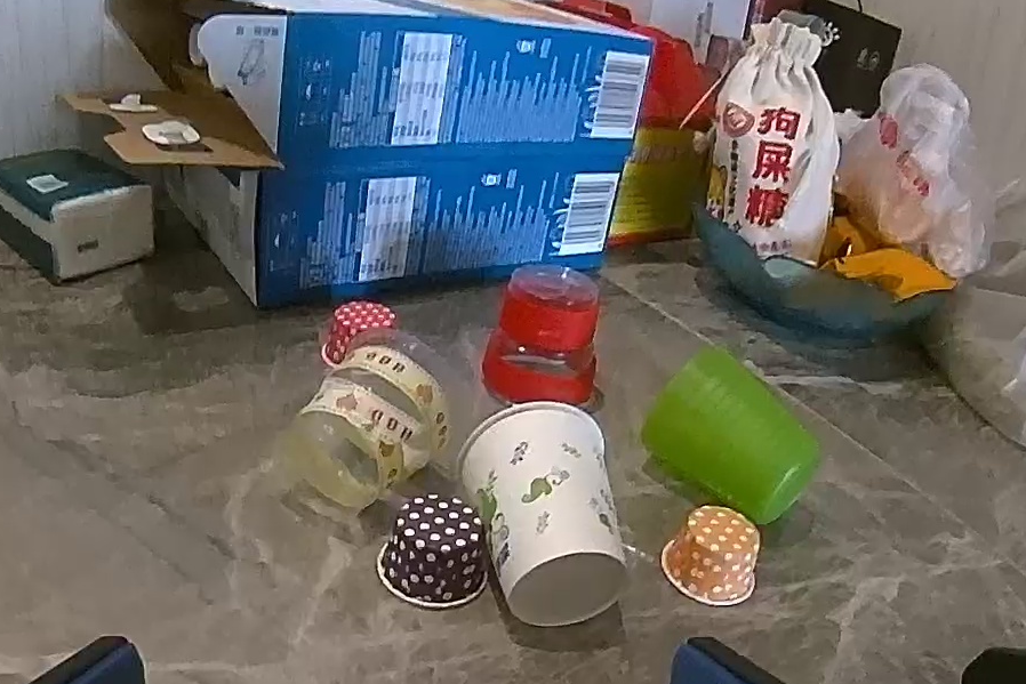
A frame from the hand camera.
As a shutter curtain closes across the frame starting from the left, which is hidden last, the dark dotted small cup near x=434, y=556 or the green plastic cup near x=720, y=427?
the green plastic cup
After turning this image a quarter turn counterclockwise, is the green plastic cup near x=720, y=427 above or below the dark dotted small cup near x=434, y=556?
above
